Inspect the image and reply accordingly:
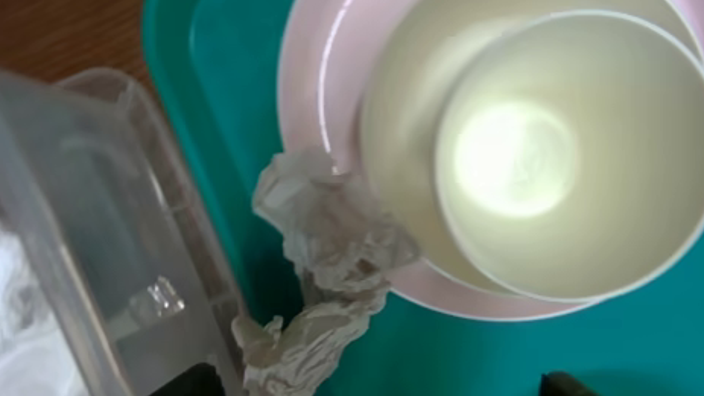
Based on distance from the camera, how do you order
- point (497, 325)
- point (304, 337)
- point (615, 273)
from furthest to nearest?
1. point (497, 325)
2. point (304, 337)
3. point (615, 273)

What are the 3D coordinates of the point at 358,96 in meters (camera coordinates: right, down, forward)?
(0.003, -0.043, 0.215)

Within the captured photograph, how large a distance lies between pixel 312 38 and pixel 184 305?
13.6cm

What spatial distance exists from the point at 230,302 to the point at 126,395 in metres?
0.091

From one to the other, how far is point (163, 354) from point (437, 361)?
132mm

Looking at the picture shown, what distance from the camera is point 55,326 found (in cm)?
21.1

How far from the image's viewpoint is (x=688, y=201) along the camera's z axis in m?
0.126

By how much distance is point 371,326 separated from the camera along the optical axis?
9.13 inches

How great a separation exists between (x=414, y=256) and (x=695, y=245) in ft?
0.451

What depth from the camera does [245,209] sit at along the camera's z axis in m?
0.230

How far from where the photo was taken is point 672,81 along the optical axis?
4.98 inches

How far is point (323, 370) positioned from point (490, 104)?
131 millimetres

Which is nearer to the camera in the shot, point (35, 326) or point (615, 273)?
point (615, 273)

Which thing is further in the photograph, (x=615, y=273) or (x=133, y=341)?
(x=133, y=341)

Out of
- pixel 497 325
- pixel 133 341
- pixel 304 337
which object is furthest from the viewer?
pixel 133 341

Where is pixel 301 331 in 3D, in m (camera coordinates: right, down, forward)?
(-0.019, 0.052, 0.194)

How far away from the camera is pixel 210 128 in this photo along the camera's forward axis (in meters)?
0.229

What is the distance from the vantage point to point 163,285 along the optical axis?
9.41 inches

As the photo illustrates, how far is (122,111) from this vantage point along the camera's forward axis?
0.770 feet

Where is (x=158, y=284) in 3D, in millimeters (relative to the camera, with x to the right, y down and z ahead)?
(-91, 41, 239)

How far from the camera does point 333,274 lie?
17.8 cm

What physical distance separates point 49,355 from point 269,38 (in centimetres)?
16.6
